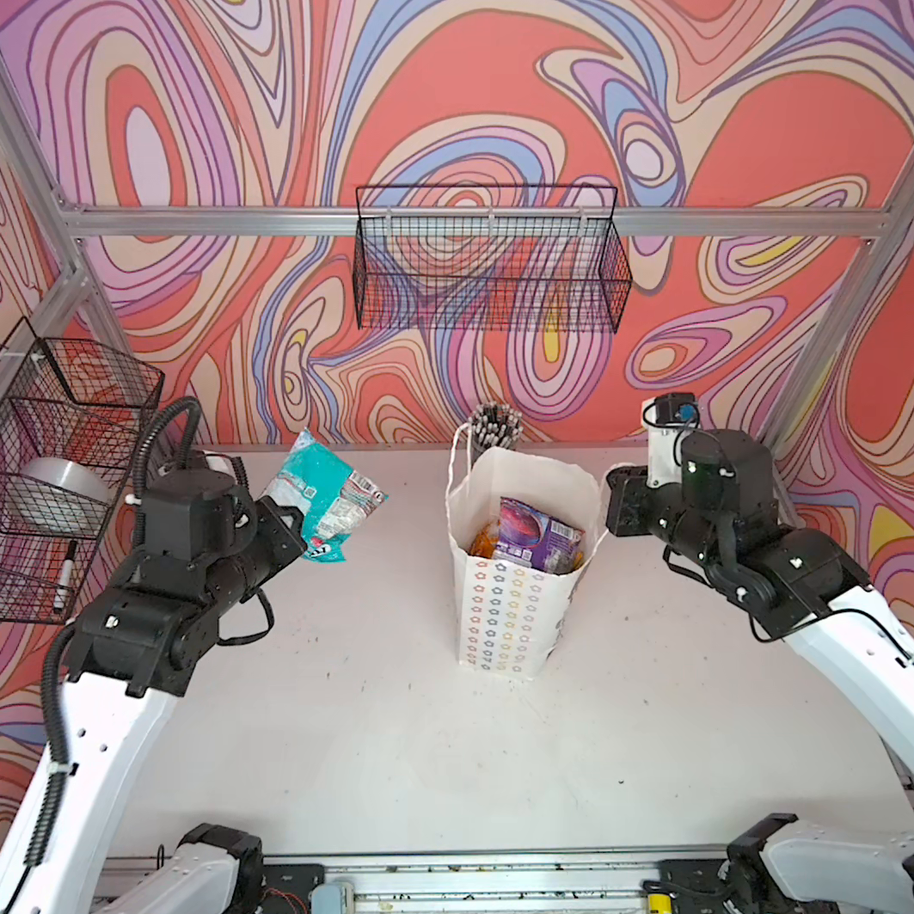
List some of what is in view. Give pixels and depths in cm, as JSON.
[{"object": "pencil cup with pencils", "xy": [494, 425], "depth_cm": 101.2}]
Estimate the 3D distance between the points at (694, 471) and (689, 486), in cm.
1.7
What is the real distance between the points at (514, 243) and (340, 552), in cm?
58.3
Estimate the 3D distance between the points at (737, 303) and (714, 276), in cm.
6.6
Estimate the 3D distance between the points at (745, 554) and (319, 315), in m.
0.797
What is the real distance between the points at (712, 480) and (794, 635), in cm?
13.6
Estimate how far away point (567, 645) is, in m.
0.968
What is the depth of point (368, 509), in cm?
74.0
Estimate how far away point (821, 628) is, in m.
0.466
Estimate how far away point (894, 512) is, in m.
0.934
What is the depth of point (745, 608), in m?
0.505
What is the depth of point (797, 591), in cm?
47.7
